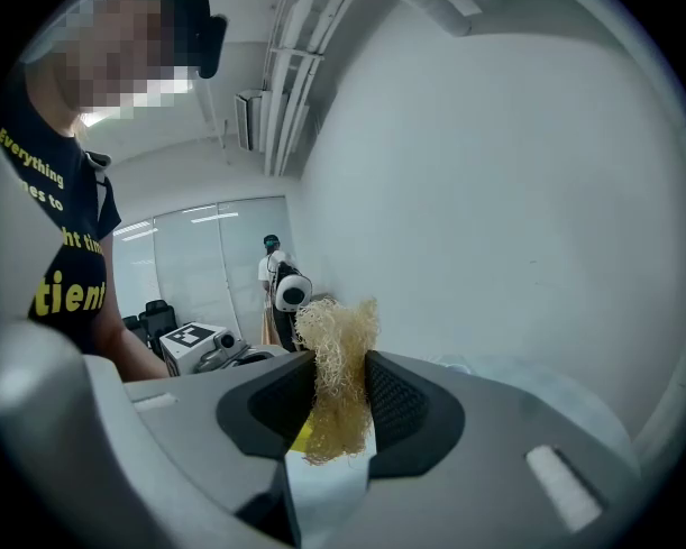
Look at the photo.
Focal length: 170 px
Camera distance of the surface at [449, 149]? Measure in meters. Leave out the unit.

0.541

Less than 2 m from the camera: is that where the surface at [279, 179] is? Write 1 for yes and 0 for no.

0

